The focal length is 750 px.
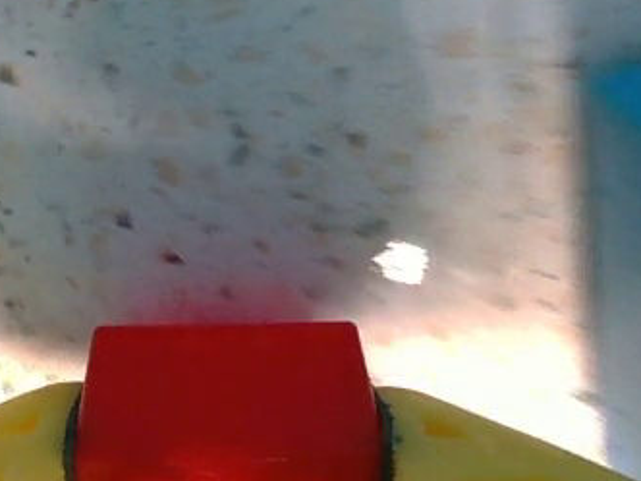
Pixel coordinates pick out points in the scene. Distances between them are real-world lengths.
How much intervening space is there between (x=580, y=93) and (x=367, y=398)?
43 mm

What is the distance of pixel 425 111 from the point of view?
0.290ft

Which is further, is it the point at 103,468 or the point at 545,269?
the point at 545,269

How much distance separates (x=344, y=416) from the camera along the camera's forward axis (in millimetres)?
81

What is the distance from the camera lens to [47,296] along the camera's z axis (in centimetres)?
9.6

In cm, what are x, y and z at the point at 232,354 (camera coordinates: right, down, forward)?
(-1.0, 1.3, 8.6)

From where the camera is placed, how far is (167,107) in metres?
0.083

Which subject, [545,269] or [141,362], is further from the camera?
[545,269]

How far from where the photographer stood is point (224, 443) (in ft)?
0.252

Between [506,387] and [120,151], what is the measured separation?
0.068 meters

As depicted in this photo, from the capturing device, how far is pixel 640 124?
8.1cm

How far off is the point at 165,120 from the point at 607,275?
59 mm

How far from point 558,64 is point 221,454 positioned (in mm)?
56

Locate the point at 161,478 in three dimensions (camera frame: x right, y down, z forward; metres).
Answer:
(-0.016, 0.023, 0.076)

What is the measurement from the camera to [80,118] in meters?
0.082

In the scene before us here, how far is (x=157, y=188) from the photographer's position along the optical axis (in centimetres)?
8.9

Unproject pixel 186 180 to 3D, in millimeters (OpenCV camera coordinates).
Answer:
(-16, -7, 89)

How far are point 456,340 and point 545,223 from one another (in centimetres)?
2.1

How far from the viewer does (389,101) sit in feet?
0.285
